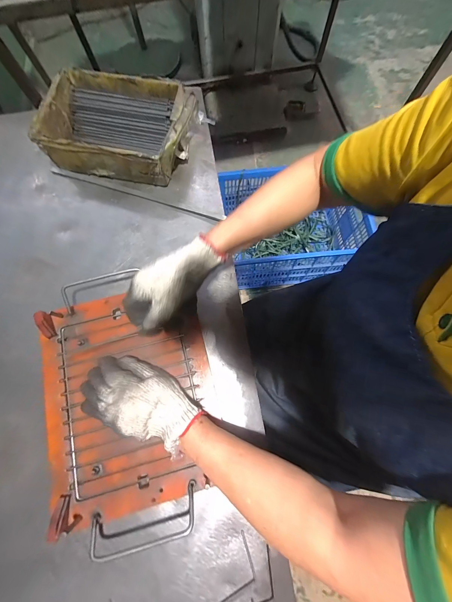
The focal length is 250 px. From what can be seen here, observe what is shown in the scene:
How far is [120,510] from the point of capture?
0.33 meters

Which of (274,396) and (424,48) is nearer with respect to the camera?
(274,396)

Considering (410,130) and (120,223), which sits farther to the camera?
(120,223)

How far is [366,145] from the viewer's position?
25.4 cm

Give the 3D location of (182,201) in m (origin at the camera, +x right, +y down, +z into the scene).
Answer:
(-0.083, -0.190, 0.468)

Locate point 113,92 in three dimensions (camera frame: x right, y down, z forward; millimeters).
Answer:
(-221, -410, 481)

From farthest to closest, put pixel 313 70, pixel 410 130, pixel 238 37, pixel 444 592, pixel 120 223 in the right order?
1. pixel 313 70
2. pixel 238 37
3. pixel 120 223
4. pixel 410 130
5. pixel 444 592

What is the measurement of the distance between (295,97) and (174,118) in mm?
1529

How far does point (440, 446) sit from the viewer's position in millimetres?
183

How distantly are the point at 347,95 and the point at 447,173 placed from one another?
1.76 metres

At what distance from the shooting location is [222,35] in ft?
4.07

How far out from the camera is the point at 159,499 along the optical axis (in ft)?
1.10

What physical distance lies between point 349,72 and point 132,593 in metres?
2.37

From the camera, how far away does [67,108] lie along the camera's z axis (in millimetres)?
479

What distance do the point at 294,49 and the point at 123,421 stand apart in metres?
2.13

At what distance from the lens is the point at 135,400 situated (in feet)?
1.01

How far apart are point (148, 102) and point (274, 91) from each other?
4.428ft

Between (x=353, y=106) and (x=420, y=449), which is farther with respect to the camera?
(x=353, y=106)

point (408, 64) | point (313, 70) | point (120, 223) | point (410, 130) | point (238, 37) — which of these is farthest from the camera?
point (408, 64)

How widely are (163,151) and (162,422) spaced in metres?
0.42

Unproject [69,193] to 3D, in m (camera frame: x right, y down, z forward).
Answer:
(-0.305, -0.209, 0.477)

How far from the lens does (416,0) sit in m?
1.64

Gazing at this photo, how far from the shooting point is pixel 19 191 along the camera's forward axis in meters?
0.48
